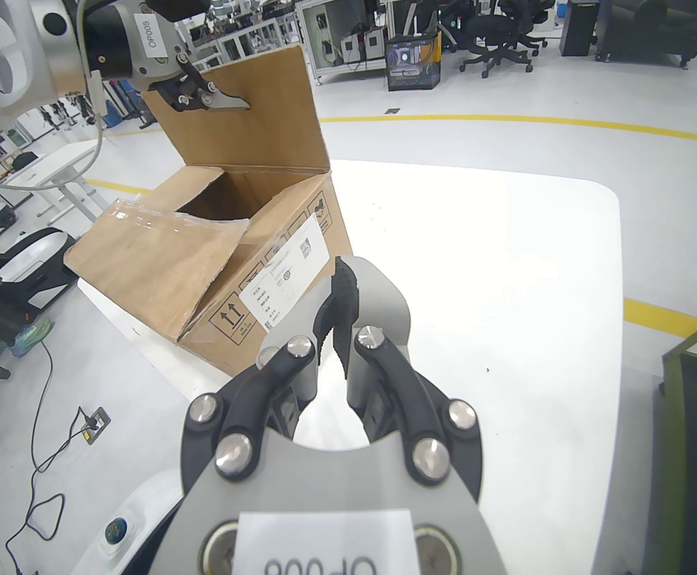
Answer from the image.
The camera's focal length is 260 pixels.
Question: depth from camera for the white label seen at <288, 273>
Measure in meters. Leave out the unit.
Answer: 0.288

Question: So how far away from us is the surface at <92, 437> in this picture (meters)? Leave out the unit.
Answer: 1.011

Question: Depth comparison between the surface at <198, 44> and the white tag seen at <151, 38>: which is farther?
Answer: surface at <198, 44>

